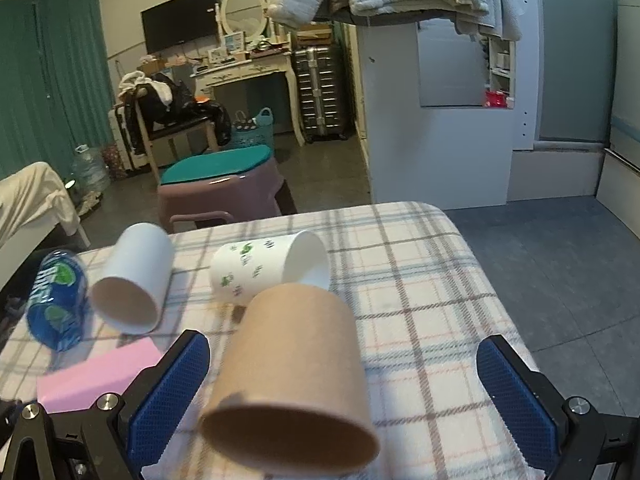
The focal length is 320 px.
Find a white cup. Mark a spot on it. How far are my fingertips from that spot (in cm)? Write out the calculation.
Where the fingertips would meet: at (347, 329), depth ≈ 12.9 cm
White cup: at (244, 268), depth ≈ 22.8 cm
Ahead = object depth − fingertip depth = 22.8 − 12.9 = 9.9 cm
Right of the fingertips ≈ -7.5 cm
Down from the fingertips ≈ -1.6 cm
Straight-line distance = √(ahead² + right² + down²) = √(9.9² + (-7.5)² + (-1.6)²) = 12.5 cm
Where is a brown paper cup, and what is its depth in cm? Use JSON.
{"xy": [288, 405], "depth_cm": 10.6}
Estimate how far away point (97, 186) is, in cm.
216.6
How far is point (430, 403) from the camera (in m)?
0.18
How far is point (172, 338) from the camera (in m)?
0.25
